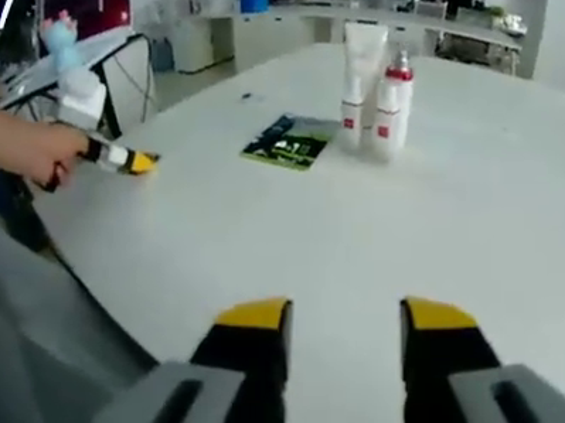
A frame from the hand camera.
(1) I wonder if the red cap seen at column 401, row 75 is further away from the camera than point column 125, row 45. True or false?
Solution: false
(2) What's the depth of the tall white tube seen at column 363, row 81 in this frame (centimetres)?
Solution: 35.7 cm
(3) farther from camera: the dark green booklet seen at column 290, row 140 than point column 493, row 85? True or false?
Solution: false
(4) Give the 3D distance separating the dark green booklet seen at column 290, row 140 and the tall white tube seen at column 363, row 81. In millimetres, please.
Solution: 155 mm
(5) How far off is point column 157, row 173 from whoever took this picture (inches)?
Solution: 17.1 in
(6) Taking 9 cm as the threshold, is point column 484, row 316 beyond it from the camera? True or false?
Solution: true
